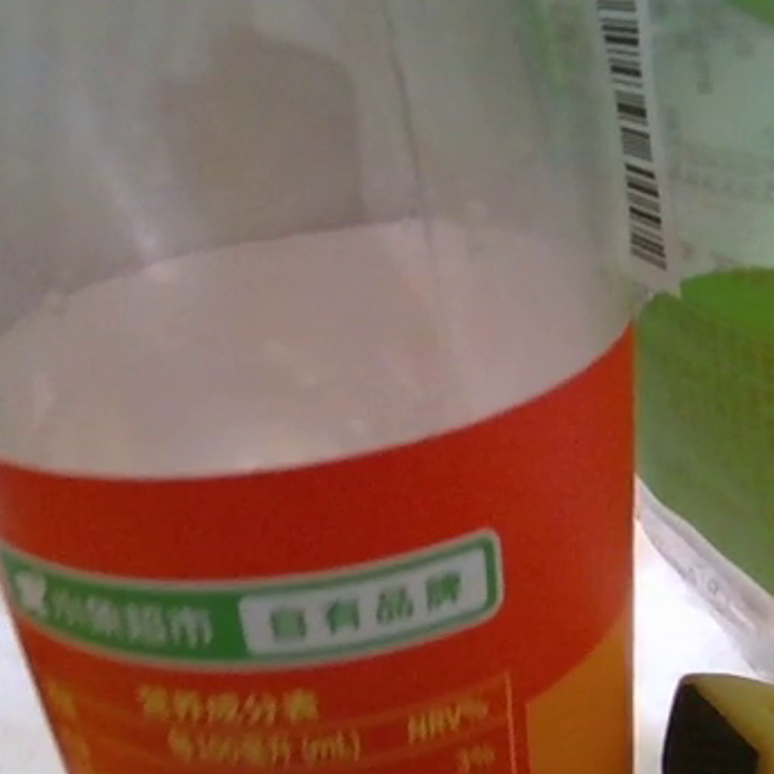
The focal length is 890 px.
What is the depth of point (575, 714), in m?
0.067
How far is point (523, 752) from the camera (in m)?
0.064
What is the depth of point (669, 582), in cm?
14.6
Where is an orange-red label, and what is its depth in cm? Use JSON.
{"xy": [333, 685], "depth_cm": 5.8}
